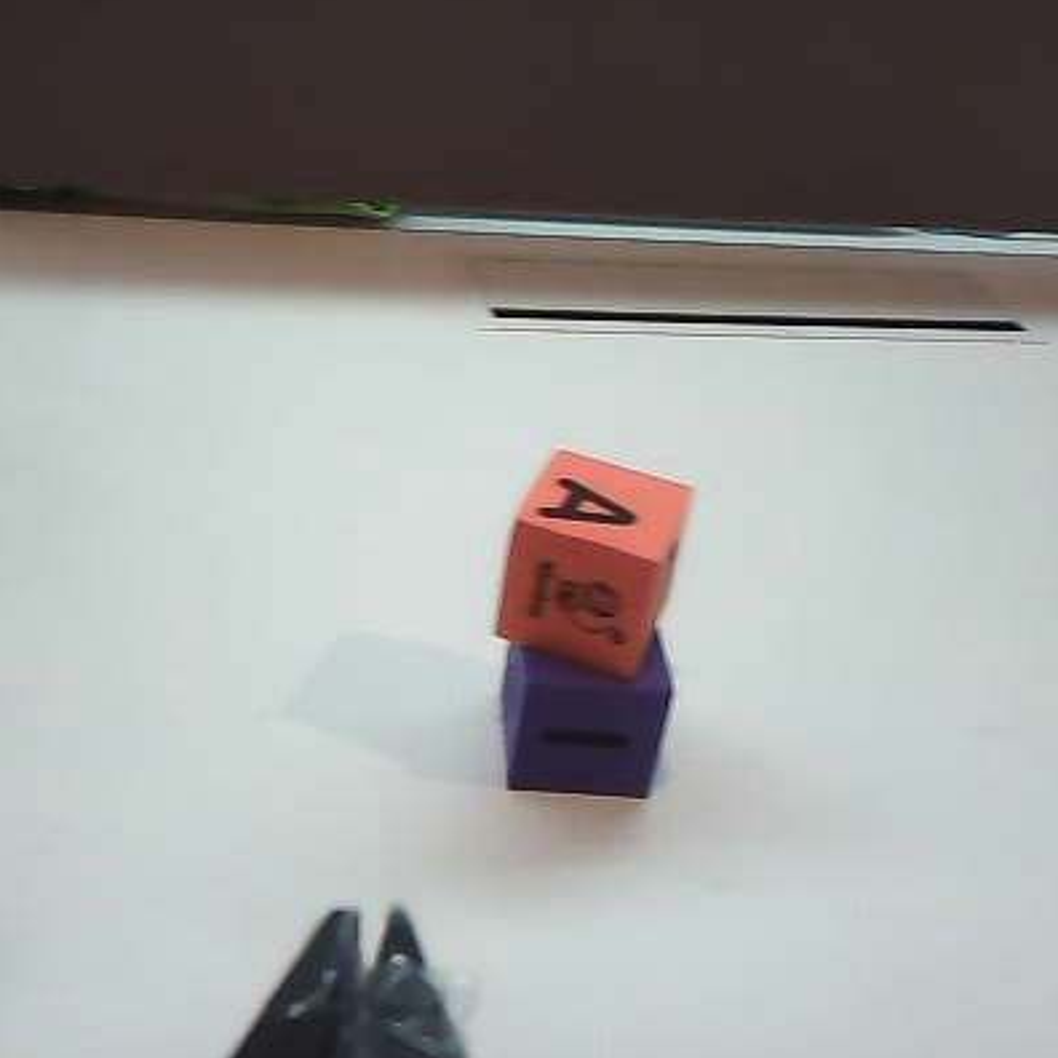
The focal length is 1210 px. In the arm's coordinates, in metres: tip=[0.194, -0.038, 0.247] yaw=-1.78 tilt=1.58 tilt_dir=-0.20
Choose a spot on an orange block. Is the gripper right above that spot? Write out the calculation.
Orange block: at (599, 524)
Spot straight below the gripper: below the picture
Gap right in the picture ≈ 0.054 m
Gap up in the picture ≈ 0.271 m
Picture right, in the arm's axes = (cos(yaw), sin(yaw)) = (cos(-1.78), sin(-1.78)) = (-0.208, -0.978)
Picture up, in the arm's axes = (-sin(yaw), cos(yaw)) = (0.978, -0.208)
Move = gap right × picture right + gap up × picture up = 0.054 × (-0.208, -0.978) + 0.271 × (0.978, -0.208) = (0.254, -0.109) m
Target = tip + move = (0.194, -0.038) + (0.254, -0.109) = (0.448, -0.147) m
Length of the move = √(0.254² + (-0.109)²) = 0.276 m
Lined up (within 0.02 m)? 0.276 ≥ 0.02, so no
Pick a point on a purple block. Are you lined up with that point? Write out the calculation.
Purple block: at (586, 725)
Spot straight below the gripper: below the picture
Gap right in the picture ≈ 0.058 m
Gap up in the picture ≈ 0.253 m
Picture right, in the arm's axes = (cos(yaw), sin(yaw)) = (cos(-1.78), sin(-1.78)) = (-0.208, -0.978)
Picture up, in the arm's axes = (-sin(yaw), cos(yaw)) = (0.978, -0.208)
Move = gap right × picture right + gap up × picture up = 0.058 × (-0.208, -0.978) + 0.253 × (0.978, -0.208) = (0.235, -0.109) m
Target = tip + move = (0.194, -0.038) + (0.235, -0.109) = (0.429, -0.147) m
Length of the move = √(0.235² + (-0.109)²) = 0.259 m
Lined up (within 0.02 m)? 0.259 ≥ 0.02, so no
